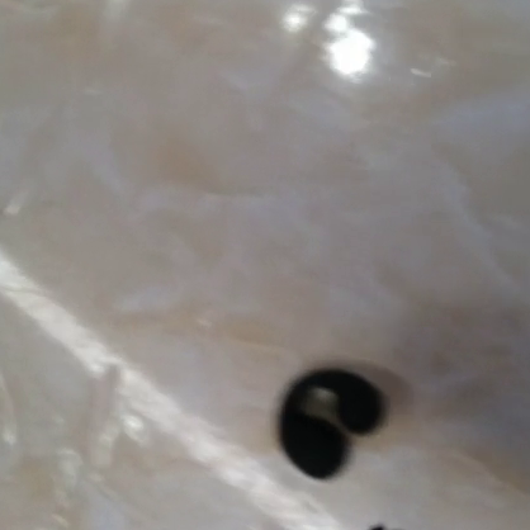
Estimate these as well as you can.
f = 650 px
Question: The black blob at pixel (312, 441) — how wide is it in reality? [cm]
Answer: 1.8cm

